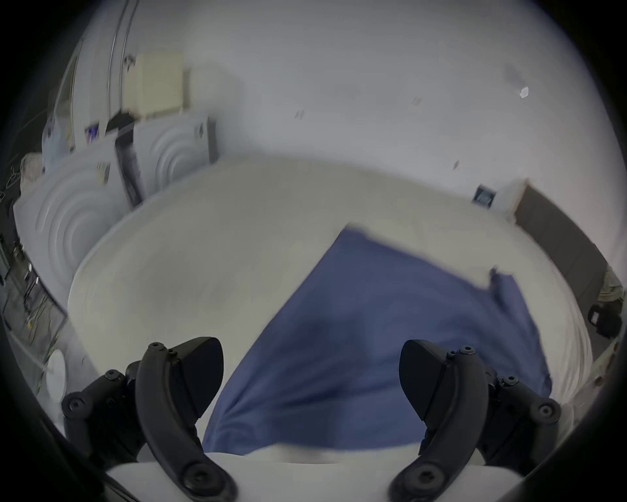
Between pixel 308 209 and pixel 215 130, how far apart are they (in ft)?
3.739

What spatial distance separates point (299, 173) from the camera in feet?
2.442

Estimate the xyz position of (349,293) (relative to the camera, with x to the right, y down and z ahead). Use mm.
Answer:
(62, 72, 315)

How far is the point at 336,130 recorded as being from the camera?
0.912m

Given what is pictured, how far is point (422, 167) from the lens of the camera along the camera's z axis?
912 millimetres

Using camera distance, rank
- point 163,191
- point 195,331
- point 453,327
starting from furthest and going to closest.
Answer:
1. point 163,191
2. point 453,327
3. point 195,331

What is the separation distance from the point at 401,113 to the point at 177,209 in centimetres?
113.5

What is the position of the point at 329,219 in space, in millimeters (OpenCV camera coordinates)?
(40, -85, 481)

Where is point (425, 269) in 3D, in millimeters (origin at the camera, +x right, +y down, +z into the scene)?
(253, 40, 373)

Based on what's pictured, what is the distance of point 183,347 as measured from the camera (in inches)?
2.54

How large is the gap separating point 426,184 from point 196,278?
1213 mm

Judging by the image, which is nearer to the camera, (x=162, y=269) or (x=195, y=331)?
(x=195, y=331)

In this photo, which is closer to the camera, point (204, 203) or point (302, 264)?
point (302, 264)

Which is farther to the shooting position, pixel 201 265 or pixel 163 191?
pixel 163 191

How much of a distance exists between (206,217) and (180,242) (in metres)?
0.109

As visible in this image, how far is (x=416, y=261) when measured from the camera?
39.1 centimetres

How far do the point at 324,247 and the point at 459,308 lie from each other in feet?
1.052

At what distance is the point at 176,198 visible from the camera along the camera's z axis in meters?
0.541

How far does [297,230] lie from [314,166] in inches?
22.11

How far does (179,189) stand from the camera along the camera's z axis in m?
0.596

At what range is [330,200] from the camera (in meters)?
0.570

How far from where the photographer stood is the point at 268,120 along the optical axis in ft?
3.077

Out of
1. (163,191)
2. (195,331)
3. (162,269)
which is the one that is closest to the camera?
(195,331)
